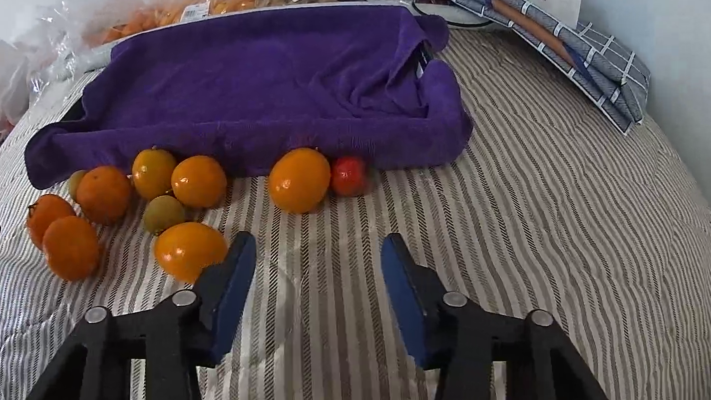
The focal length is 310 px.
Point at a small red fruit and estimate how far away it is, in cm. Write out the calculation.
Position in the image: (348, 175)
Opposite edges: (348, 196), (350, 156)
Span in pixels = √((350 - 348)² + (196 - 156)²) = 40 px
Actual span ≈ 2.2 cm
Depth = focal length × actual span / span in pixels = 310 × 2.2 / 40 = 17.1 cm
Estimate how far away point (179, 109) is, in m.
0.248
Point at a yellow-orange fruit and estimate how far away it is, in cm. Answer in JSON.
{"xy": [187, 248], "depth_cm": 13.0}
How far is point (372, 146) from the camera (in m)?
0.167
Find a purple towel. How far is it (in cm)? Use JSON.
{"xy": [262, 86], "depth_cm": 25.4}
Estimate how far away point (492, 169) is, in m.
0.176
